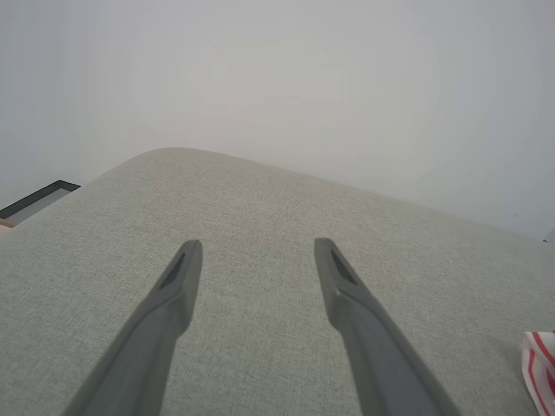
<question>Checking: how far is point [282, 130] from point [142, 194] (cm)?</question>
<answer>40.1</answer>
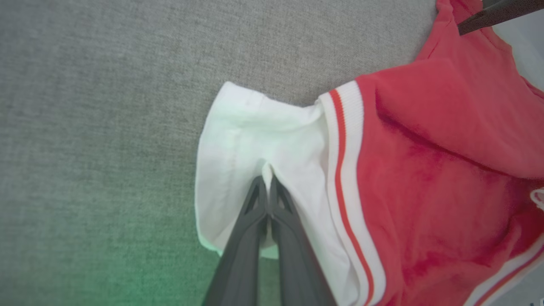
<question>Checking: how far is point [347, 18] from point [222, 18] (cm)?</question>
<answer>7.6</answer>
